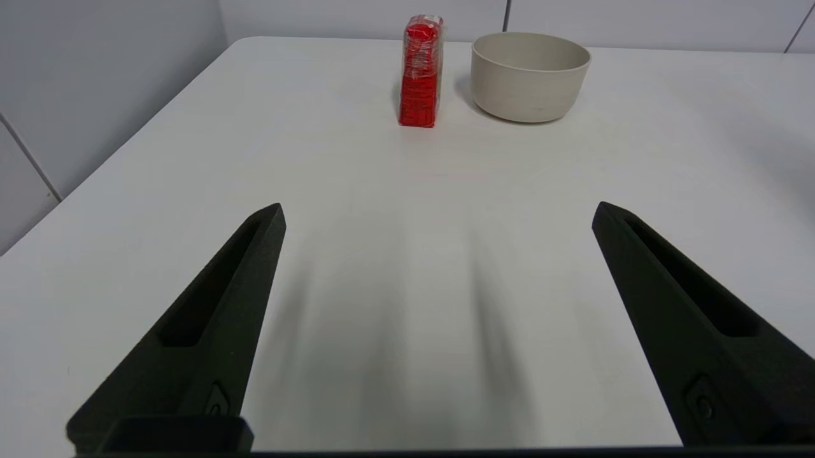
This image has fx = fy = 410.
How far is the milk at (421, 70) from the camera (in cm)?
35.6
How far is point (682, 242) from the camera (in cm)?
27.5
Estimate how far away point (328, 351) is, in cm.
20.6
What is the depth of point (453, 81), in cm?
47.5
